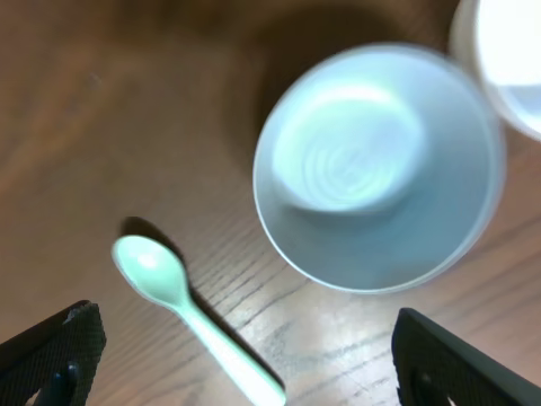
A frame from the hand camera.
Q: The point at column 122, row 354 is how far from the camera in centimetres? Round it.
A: 24
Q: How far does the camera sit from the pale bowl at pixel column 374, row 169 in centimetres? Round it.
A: 22
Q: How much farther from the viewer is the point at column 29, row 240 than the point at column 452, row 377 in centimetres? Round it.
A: 15
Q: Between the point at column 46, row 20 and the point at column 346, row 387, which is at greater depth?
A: point at column 346, row 387
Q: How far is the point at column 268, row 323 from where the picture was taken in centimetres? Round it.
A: 24
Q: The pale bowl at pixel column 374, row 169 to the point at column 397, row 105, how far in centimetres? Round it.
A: 4
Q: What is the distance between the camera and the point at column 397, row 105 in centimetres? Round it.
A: 22
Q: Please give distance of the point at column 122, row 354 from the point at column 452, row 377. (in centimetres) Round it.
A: 23
